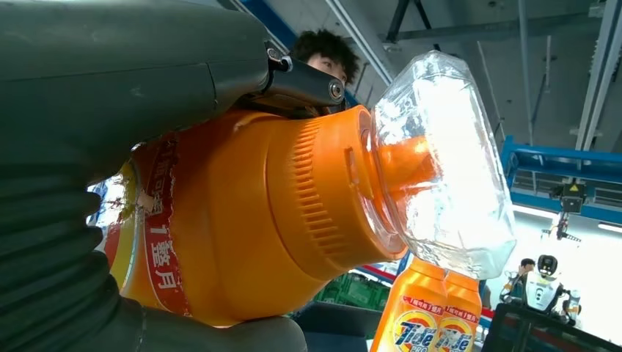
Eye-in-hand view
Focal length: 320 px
Question: What depth would a depth sensor at the camera report for pixel <428, 332> in cm? Just the number.
Answer: 53.3

Question: Pixel <425, 279> is how far from the camera in cm? Just the number.
Answer: 54.7

Question: Depth estimate for pixel <472, 335>, please. I need it in cm. Just the number.
Answer: 54.8

Question: Find the distance between pixel <425, 279> and pixel <428, 332>. I need it in cm. Just the number.
Answer: 8.8

